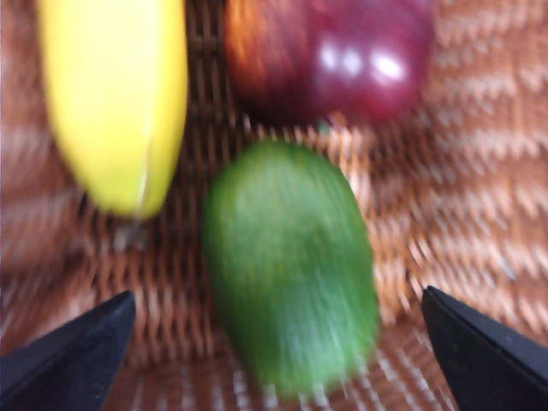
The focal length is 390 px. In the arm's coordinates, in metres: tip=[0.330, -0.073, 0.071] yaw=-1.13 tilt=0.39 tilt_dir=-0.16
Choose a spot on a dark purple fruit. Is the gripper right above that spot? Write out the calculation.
Dark purple fruit: pixel (342, 55)
Where the gripper would land: (283, 299)
Error right in the image ~ 0.012 m
Error up in the image ~ 0.070 m
Image right, in the arm's axes = (cos(yaw), sin(yaw)) = (cos(-1.13), sin(-1.13)) = (0.427, -0.904)
Image up, in the arm's axes = (-sin(yaw), cos(yaw)) = (0.904, 0.427)
Move = error right * image right + error up * image up = 0.012 * (0.427, -0.904) + 0.070 * (0.904, 0.427) = (0.068, 0.019) m
Goal = tip + move = (0.330, -0.073) + (0.068, 0.019) = (0.398, -0.054) m
Distance to move = sqrt(0.068**2 + 0.019**2) = 0.071 m
Lined up (within 0.02 m)? 0.071 >= 0.02, so no
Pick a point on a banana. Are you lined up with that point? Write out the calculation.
Banana: pixel (116, 95)
Where the gripper would land: (283, 299)
Error right in the image ~ -0.047 m
Error up in the image ~ 0.061 m
Image right, in the arm's axes = (cos(yaw), sin(yaw)) = (cos(-1.13), sin(-1.13)) = (0.427, -0.904)
Image up, in the arm's axes = (-sin(yaw), cos(yaw)) = (0.904, 0.427)
Move = error right * image right + error up * image up = -0.047 * (0.427, -0.904) + 0.061 * (0.904, 0.427) = (0.035, 0.069) m
Goal = tip + move = (0.330, -0.073) + (0.035, 0.069) = (0.365, -0.004) m
Distance to move = sqrt(0.035**2 + 0.069**2) = 0.077 m
Lined up (within 0.02 m)? 0.077 >= 0.02, so no
